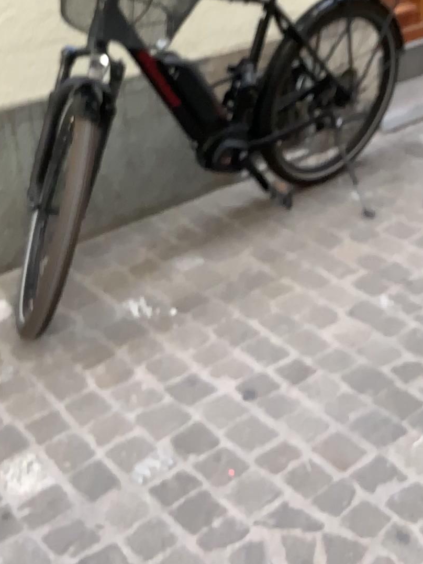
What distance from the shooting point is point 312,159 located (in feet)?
10.3

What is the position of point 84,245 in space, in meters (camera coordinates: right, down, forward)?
(-0.40, -0.12, 2.72)

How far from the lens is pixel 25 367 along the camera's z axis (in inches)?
88.4

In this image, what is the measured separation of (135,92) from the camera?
267 cm

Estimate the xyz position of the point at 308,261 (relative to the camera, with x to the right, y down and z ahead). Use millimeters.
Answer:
(297, -63, 2610)

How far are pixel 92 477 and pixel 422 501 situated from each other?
70 centimetres

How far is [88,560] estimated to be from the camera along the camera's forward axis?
1.71 metres

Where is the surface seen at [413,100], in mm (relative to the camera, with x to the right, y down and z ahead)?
(923, -823, 3776)

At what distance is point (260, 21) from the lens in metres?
2.49

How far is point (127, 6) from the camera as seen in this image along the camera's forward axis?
75.6 inches

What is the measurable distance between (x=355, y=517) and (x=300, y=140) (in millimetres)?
1553

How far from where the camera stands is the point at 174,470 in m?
1.90

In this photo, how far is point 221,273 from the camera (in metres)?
2.58

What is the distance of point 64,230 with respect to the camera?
6.66ft
